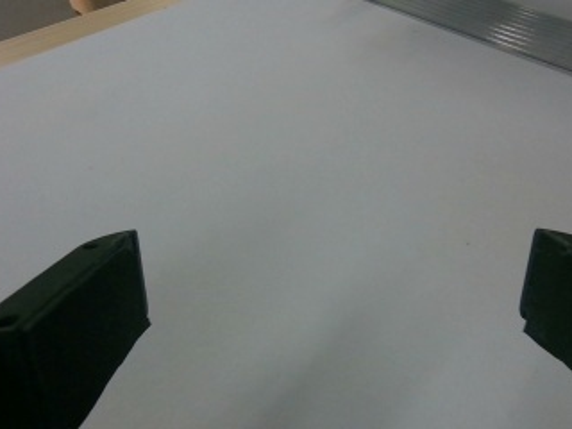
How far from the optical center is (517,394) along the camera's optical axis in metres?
0.15

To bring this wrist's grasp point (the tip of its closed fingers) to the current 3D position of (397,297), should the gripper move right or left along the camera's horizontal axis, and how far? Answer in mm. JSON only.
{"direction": "right", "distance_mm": 39}

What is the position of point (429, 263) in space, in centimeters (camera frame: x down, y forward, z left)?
(2.5, 19.6, -7.4)

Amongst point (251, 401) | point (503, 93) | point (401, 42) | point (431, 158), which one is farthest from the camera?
point (401, 42)

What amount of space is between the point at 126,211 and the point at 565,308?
0.675 feet

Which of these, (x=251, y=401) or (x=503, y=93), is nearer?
(x=251, y=401)

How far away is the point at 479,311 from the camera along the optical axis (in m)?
0.18

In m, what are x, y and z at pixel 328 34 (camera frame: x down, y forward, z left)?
(-0.163, 0.350, -0.038)

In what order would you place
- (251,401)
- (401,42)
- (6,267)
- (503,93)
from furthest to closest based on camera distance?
1. (401,42)
2. (503,93)
3. (6,267)
4. (251,401)

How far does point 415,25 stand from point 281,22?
0.417 feet

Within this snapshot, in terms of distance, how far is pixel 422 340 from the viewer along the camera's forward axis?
6.72 inches

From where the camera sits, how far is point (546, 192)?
226 millimetres

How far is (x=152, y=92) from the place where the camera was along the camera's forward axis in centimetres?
29.4

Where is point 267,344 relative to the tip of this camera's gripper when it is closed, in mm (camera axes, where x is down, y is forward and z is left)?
(49, 58, 22)

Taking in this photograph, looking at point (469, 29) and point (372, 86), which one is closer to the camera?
point (372, 86)

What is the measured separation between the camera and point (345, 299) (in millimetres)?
184

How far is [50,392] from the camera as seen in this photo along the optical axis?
2.36 inches

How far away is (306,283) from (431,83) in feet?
0.67

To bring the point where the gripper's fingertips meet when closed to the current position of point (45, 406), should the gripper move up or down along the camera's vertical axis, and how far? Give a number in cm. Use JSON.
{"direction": "down", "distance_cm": 2.1}

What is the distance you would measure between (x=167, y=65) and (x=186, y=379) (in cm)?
25.2

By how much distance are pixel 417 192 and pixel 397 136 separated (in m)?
0.05

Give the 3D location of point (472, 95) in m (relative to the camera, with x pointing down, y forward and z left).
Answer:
(-0.091, 0.290, -0.143)

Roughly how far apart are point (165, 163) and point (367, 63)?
186 mm

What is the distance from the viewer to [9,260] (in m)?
0.20

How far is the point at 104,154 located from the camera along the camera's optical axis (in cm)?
25.0

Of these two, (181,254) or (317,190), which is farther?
(317,190)

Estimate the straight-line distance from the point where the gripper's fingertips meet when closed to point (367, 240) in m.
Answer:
0.10
